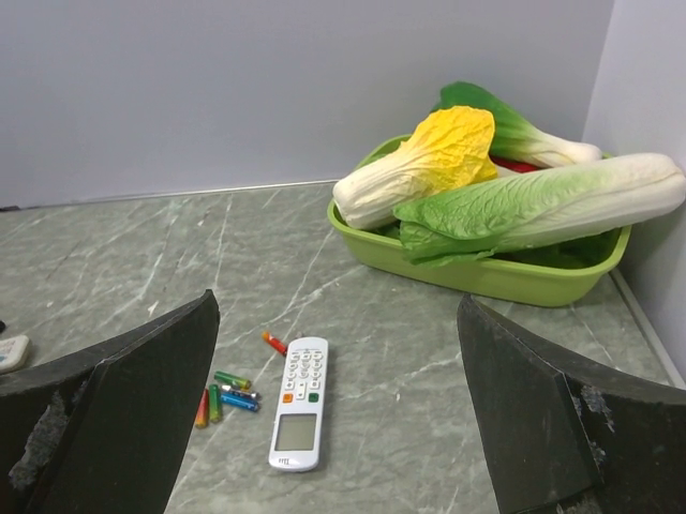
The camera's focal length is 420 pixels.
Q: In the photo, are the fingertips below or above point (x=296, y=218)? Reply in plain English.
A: The fingertips appear below point (x=296, y=218) in the photo.
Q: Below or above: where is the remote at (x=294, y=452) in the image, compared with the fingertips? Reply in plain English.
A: The remote at (x=294, y=452) appears below the fingertips in the image.
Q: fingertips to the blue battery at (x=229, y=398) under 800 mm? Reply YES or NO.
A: YES
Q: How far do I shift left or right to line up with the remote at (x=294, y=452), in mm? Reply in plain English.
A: Seen from the wrist camera, the remote at (x=294, y=452) is offset from the fingertips by 47 mm to the left.
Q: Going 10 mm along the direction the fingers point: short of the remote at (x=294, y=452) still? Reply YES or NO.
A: YES
